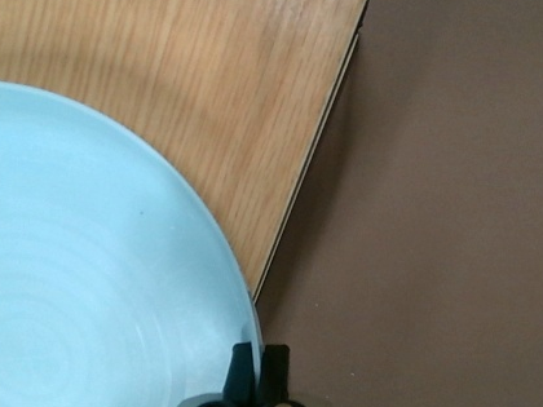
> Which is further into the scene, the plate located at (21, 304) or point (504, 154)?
point (504, 154)
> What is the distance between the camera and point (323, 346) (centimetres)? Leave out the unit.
34.1
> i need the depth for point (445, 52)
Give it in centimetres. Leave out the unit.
29.1
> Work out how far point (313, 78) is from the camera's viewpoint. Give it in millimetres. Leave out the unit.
145
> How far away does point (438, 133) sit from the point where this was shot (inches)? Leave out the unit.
11.9
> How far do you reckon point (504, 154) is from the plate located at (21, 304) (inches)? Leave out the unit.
10.5
